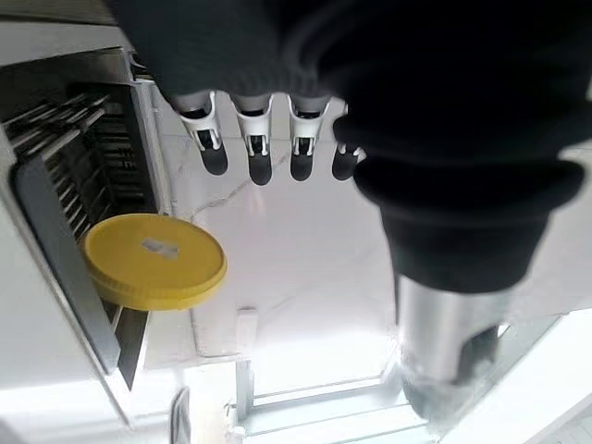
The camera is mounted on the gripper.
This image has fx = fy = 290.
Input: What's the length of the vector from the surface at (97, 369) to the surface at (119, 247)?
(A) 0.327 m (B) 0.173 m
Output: (B) 0.173 m
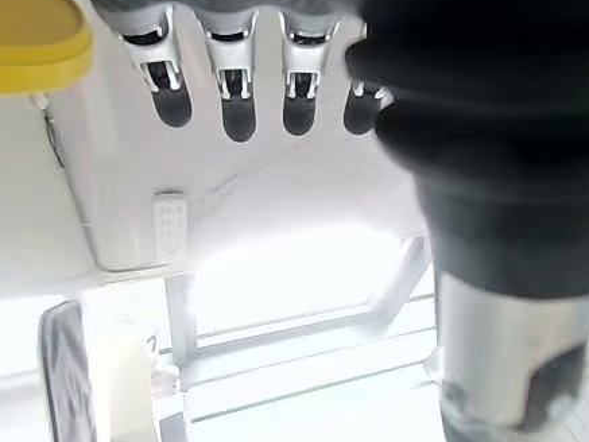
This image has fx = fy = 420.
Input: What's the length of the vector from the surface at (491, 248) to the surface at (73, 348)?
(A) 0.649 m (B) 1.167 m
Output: (A) 0.649 m
